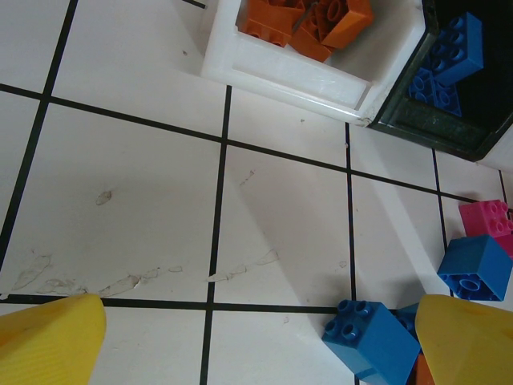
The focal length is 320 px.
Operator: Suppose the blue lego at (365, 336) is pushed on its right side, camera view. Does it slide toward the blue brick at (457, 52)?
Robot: no
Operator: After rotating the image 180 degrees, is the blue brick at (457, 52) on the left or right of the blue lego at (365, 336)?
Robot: left
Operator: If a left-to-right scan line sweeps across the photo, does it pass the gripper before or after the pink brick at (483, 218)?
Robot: before
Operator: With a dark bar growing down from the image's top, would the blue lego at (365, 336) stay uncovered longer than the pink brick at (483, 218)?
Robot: yes
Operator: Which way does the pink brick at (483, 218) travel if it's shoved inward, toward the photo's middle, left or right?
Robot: left
